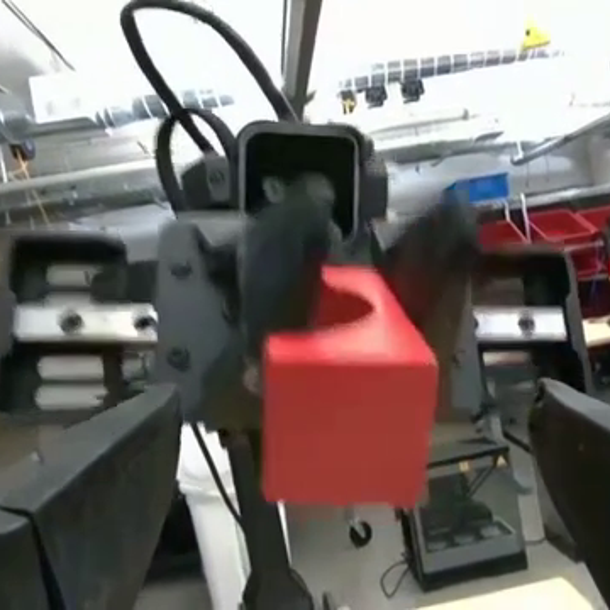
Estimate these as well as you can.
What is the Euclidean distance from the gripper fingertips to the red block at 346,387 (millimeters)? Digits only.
15
